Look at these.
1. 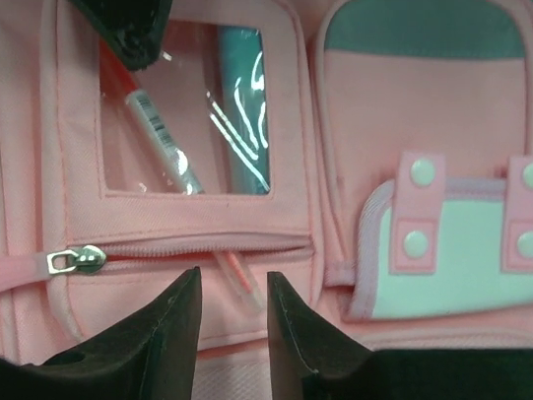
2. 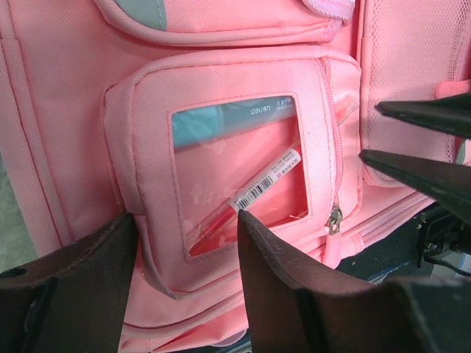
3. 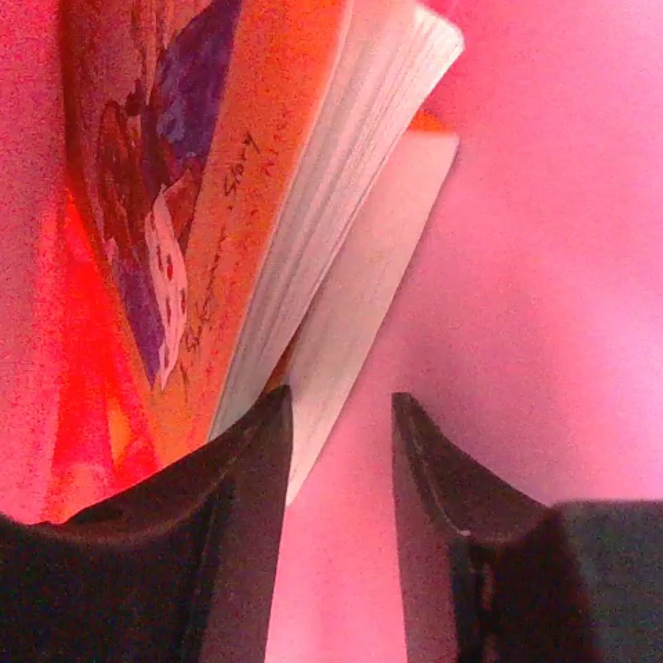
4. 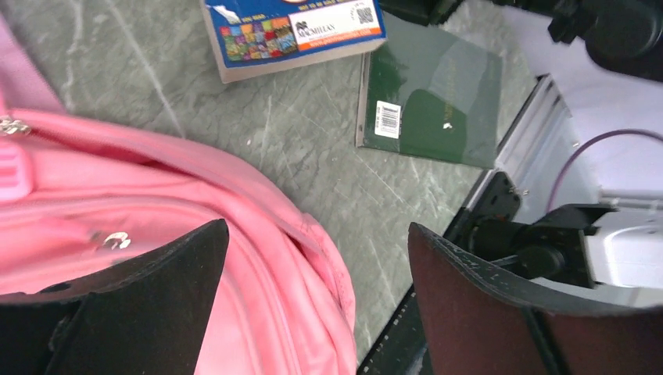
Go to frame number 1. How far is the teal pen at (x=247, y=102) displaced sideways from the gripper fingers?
0.2 inches to the right
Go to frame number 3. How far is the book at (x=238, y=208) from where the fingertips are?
2.2 inches
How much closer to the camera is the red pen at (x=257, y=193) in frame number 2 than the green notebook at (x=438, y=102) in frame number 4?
8.8 inches
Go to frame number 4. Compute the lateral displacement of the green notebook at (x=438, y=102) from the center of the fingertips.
5.0 inches to the right
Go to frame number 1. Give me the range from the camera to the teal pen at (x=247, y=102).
7.3 inches
